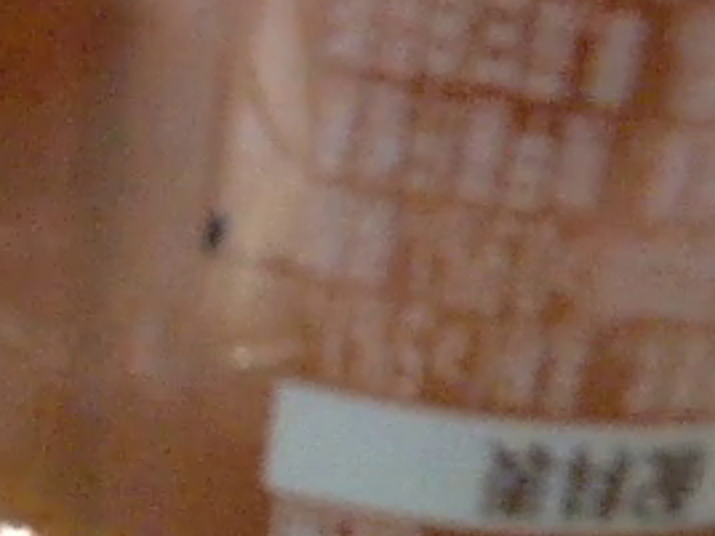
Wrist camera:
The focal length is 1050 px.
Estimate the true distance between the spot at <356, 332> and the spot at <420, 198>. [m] 0.007 m
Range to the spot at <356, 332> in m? 0.047 m
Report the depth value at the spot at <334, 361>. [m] 0.048 m
